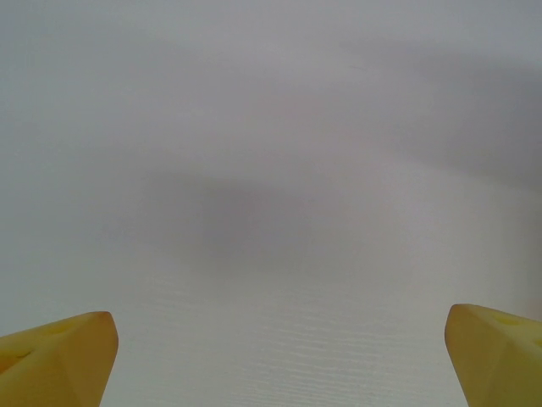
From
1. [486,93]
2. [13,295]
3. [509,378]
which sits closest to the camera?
[509,378]

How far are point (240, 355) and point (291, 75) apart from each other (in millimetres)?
238

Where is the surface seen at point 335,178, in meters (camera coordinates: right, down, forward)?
(0.056, -0.021, 0.276)

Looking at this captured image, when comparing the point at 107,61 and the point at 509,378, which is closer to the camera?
the point at 509,378

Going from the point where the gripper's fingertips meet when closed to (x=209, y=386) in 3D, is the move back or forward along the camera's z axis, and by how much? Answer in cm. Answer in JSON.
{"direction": "forward", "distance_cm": 11.9}

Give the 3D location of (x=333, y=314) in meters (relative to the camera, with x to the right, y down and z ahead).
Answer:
(0.047, 0.080, 0.239)

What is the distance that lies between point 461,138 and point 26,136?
371mm

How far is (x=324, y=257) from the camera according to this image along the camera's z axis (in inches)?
9.92

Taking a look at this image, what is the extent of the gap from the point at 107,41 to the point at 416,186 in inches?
11.71

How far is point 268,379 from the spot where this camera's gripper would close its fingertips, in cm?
15.0

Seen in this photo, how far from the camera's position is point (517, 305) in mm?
260

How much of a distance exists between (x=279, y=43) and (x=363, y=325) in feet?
0.850

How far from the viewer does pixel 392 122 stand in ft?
0.994

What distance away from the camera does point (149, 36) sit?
299 millimetres

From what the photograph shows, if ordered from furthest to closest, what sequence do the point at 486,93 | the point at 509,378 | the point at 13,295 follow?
the point at 486,93
the point at 13,295
the point at 509,378

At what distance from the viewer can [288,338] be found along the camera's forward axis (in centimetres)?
22.9

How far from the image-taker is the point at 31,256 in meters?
0.224

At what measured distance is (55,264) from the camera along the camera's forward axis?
0.736 ft

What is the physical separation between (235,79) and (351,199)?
14.6 cm

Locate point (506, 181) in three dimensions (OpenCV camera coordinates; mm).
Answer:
(215, -20, 298)

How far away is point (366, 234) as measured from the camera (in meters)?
0.263

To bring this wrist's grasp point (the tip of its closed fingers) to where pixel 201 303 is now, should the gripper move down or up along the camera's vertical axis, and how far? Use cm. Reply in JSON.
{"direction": "down", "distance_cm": 3.4}

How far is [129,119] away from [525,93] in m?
0.386

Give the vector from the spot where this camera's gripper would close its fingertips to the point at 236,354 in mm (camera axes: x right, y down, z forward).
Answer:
(-23, 66, 129)

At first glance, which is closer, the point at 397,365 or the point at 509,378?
the point at 509,378

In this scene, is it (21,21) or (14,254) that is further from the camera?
(21,21)

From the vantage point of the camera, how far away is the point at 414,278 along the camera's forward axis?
0.840 feet
